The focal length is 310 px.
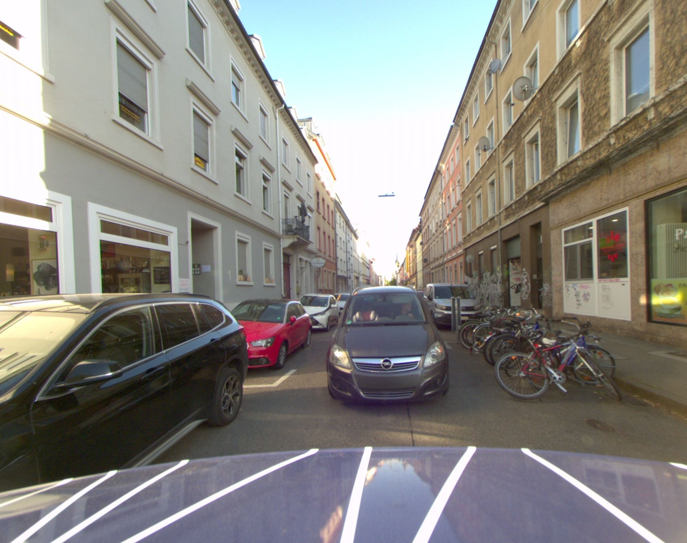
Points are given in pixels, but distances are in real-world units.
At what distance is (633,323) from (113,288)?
14.0 m

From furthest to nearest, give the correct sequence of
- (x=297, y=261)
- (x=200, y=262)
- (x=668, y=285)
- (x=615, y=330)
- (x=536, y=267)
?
1. (x=297, y=261)
2. (x=536, y=267)
3. (x=200, y=262)
4. (x=615, y=330)
5. (x=668, y=285)

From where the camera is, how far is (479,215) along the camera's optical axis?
1987 centimetres

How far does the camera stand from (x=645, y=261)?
6.38m

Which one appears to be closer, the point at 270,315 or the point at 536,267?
the point at 270,315

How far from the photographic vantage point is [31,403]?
1.84m

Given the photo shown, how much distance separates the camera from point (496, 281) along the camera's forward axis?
1712 cm

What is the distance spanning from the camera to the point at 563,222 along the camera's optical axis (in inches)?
383

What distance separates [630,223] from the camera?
22.3 ft

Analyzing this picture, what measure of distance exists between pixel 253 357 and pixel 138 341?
3283 millimetres

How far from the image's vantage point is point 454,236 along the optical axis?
90.3 feet

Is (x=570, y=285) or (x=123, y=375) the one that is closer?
(x=123, y=375)

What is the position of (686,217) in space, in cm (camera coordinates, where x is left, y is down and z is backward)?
(-871, -138, -716)

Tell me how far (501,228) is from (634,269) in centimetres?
899

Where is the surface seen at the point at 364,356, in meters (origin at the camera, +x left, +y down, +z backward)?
(-0.27, 1.07, -3.76)

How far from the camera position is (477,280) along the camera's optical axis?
20.3 meters

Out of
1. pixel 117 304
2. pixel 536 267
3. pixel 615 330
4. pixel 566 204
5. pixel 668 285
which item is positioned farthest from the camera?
pixel 536 267

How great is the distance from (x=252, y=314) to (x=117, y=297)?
3753mm

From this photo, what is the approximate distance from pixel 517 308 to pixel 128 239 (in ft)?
53.5

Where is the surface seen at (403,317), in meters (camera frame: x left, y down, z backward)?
(-1.14, 0.86, -5.61)

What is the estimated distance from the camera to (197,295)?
11.3 m

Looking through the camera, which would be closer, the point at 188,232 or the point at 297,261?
the point at 188,232

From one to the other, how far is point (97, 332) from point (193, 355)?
3.30ft
